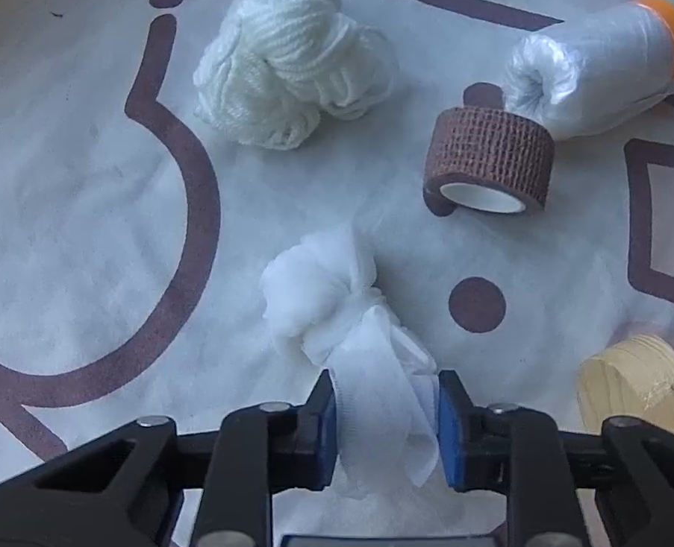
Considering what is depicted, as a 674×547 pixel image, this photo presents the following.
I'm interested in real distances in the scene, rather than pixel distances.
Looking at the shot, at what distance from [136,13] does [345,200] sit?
124 millimetres

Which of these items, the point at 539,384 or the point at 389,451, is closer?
the point at 389,451

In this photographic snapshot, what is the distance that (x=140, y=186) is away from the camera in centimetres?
19.4

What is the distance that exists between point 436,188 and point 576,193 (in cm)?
6.7

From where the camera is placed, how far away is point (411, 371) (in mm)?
142

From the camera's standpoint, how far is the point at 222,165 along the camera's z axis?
198 millimetres

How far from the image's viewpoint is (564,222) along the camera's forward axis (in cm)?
20.6

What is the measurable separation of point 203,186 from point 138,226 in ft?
0.091

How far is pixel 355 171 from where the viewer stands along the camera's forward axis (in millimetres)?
202

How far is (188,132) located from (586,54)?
0.149m

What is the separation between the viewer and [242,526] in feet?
0.220

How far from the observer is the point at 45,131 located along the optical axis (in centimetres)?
19.5

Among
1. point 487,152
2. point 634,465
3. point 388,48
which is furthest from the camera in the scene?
point 388,48

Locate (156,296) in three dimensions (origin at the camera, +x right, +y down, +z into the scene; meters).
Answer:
(-0.063, 0.008, 0.188)

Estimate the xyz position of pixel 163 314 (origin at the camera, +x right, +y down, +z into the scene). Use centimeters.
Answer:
(-6.0, 1.4, 18.7)

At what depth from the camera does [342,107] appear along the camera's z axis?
197 mm

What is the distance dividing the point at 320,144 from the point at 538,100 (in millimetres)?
85

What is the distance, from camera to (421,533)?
0.593 ft

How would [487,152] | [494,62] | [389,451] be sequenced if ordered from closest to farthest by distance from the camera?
[389,451] → [487,152] → [494,62]

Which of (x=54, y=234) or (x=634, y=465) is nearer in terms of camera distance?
(x=634, y=465)

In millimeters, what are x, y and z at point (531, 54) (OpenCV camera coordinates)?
(70, -81, 184)

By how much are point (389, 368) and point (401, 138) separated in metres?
0.101

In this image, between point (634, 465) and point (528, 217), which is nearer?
point (634, 465)
